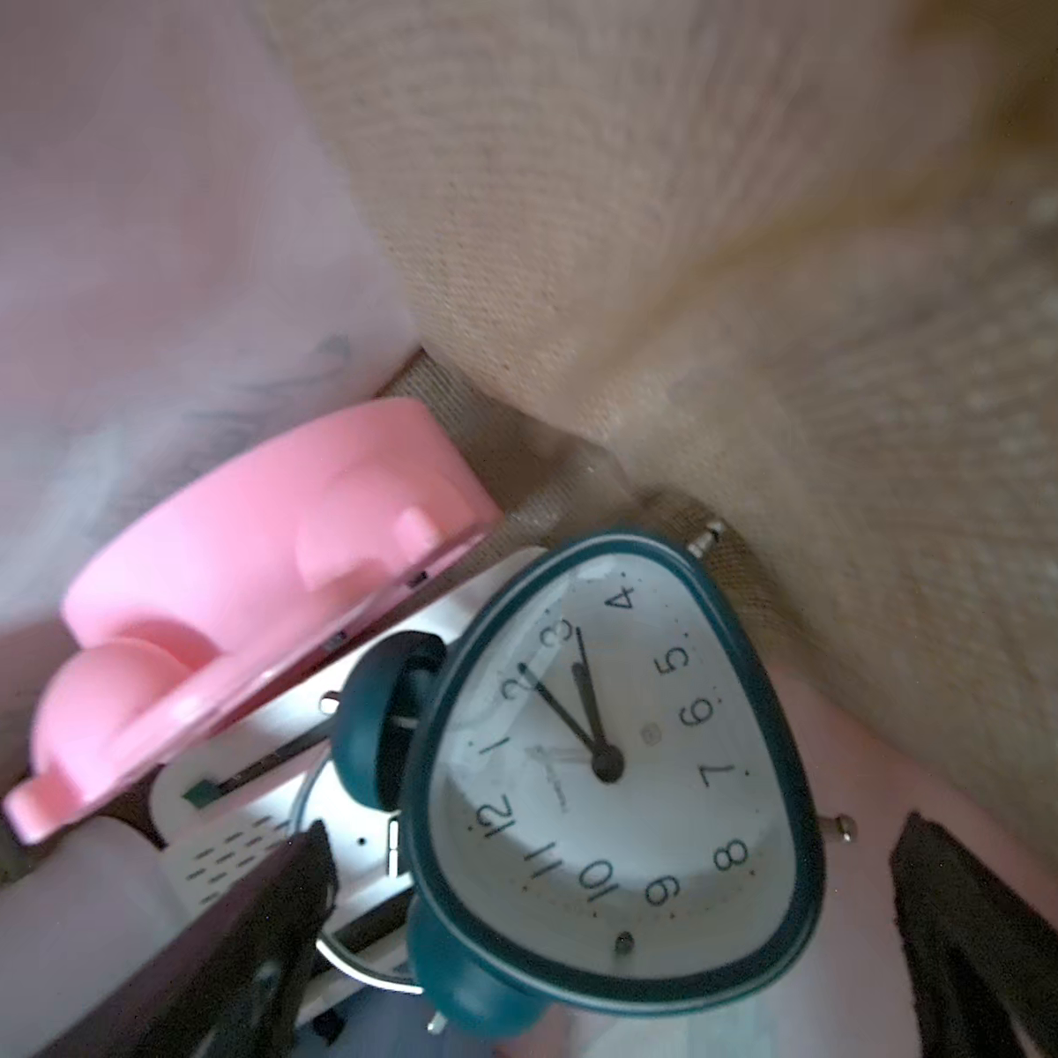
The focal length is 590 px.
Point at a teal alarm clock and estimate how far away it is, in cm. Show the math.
Position in the image: (577, 751)
Edges: (406, 847), (788, 728)
Size in pixels = sqrt((788 - 406)^2 + (847 - 728)^2) = 400 px
Actual size ≈ 7.3 cm
Depth = focal length * actual size / size in pixels = 590 * 7.3 / 400 = 10.8 cm
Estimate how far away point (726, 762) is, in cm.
11.4
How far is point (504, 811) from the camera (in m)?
0.115
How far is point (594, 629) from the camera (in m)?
0.118
